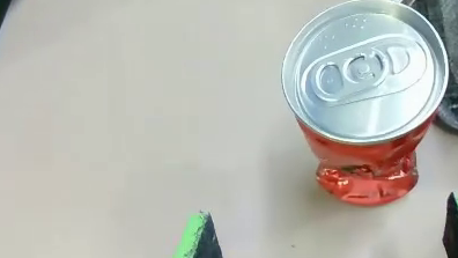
width of the can: 4.8 centimeters
